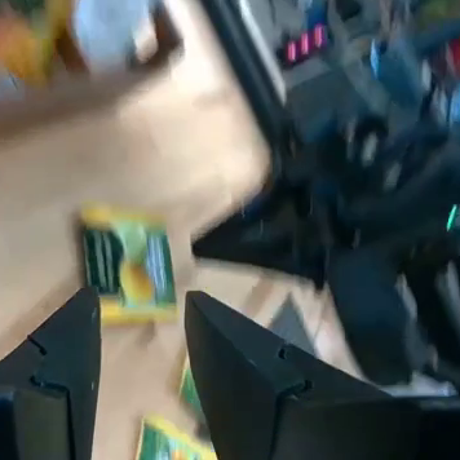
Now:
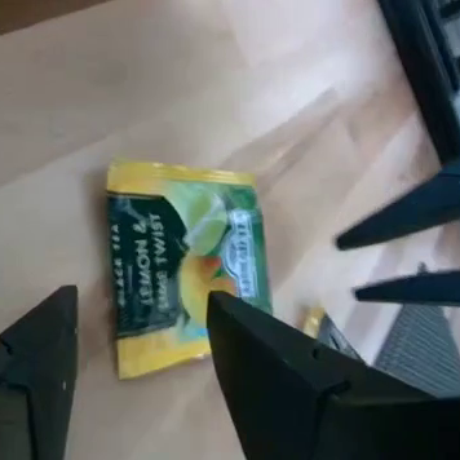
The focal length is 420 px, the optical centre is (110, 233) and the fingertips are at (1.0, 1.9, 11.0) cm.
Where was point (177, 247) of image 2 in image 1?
[119, 255]
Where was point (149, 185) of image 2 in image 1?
[103, 219]
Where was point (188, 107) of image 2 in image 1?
[125, 181]
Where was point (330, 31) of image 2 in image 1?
[218, 139]
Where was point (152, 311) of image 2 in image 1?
[105, 291]
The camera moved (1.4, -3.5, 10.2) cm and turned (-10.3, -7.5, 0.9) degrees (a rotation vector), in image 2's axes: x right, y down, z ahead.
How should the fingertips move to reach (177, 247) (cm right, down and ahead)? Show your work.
Same point in image 1: (119, 255)
Lens distortion: small
Without the rotation = (119, 255) rotated by (10.3, 7.5, -0.9) degrees = (175, 178)
Parallax in y = 178 − 247 = -69 px
Pixels from centre = 178 − 233 = -55 px
Depth = (focal length × move down − pixels from centre × move ahead) ÷ parallax = (420 × (-3.5) − (-55) × 10.2) ÷ (-69) = (-1470 − (-561)) ÷ (-69) = -909 ÷ (-69) = 13.2 cm
Right of the camera = (x − centre x) × depth ÷ focal length = (177 − 110) × 13.2 ÷ 420 = 2.1 cm
Down from the camera = (y − centre y) × depth ÷ focal length = (247 − 233) × 13.2 ÷ 420 = 0.4 cm
From the fingertips = (right, down, depth) − fingertips = (2.1, 0.4, 13.2) − (1.0, 1.9, 11.0) = (1.1, -1.5, 2.2) cm
Between the fingers? no
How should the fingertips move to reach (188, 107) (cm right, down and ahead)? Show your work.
Same point in image 1: (125, 181)
Lens distortion: small
Without the rotation = (125, 181) rotated by (10.3, 7.5, -0.9) degrees = (181, 100)
Parallax in x = 181 − 188 = -7 px, too small to triangulate
Depth ≈ 15.9 cm
Right of the camera = (x − centre x) × depth ÷ focal length = (188 − 110) × 15.9 ÷ 420 = 3.0 cm
Down from the camera = (y − centre y) × depth ÷ focal length = (107 − 233) × 15.9 ÷ 420 = -4.8 cm
From the fingertips = (right, down, depth) − fingertips = (3.0, -4.8, 15.9) − (1.0, 1.9, 11.0) = (2.0, -6.7, 4.9) cm
Between the fingers? no
